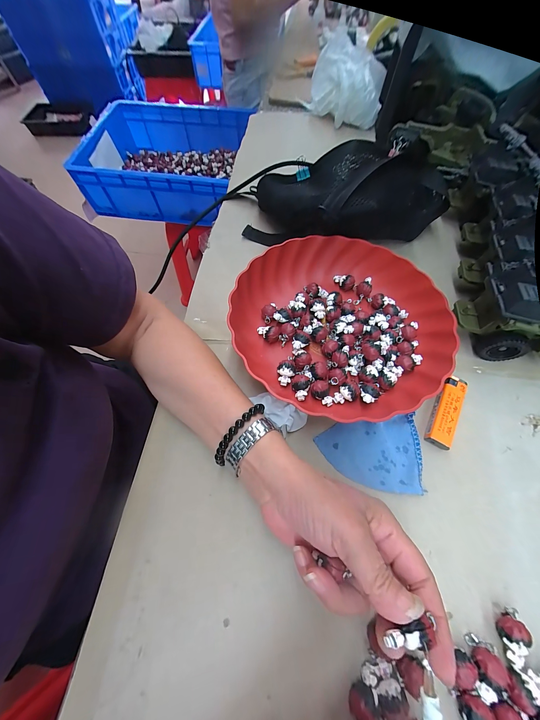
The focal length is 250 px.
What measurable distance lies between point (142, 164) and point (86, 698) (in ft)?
3.815

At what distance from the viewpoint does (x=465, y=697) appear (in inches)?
7.08

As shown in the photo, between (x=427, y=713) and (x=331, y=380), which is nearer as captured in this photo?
(x=427, y=713)

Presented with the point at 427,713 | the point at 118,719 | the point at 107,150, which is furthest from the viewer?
the point at 107,150

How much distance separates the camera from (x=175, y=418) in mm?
264

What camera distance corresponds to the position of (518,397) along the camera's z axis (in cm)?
28.7

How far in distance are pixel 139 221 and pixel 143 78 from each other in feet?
3.860

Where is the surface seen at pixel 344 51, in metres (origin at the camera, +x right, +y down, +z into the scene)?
(0.153, -0.631, 0.513)

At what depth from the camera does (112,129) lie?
0.781 metres

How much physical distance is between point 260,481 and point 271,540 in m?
0.065

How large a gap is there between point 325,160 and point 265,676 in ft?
1.817

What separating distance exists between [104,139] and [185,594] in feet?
3.653

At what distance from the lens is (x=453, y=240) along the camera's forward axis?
0.409 m

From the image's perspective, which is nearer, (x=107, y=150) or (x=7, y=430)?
(x=7, y=430)

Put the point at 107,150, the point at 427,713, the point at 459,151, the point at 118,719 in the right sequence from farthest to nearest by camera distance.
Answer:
the point at 107,150 → the point at 459,151 → the point at 118,719 → the point at 427,713

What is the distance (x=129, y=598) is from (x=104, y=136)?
1.098 metres

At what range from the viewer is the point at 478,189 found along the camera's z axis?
1.193 ft

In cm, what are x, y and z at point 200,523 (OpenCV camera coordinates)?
(-6.5, 15.3, 23.5)

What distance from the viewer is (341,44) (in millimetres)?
521

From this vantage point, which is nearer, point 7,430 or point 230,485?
point 7,430

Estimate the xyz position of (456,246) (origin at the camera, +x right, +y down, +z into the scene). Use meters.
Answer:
(0.301, -0.184, 0.406)

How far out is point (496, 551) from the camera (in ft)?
0.745

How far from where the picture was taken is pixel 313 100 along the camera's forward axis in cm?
56.6
